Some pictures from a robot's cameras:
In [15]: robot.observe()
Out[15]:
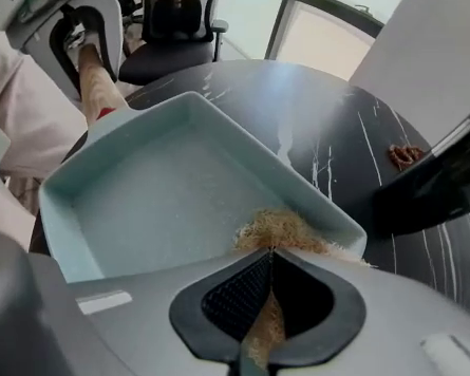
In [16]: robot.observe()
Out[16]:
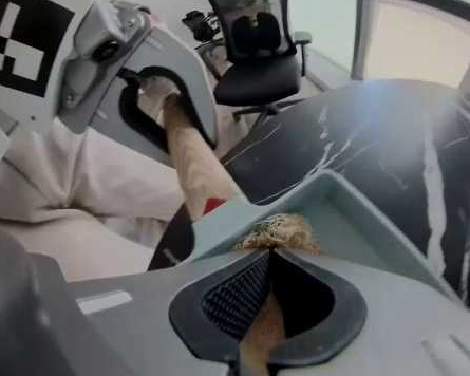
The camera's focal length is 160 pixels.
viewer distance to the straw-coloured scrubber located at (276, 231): 11.9 centimetres.
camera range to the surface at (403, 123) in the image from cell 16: 11.2 centimetres.
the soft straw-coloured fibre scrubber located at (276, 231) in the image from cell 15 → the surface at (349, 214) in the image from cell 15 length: 8.4 centimetres.
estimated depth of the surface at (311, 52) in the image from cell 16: 145.5 centimetres.
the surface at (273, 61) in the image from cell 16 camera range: 83.3 centimetres.
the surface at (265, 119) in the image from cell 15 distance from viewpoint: 18.4 centimetres.
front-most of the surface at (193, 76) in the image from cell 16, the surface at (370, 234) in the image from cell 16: The surface at (370, 234) in the image from cell 16.
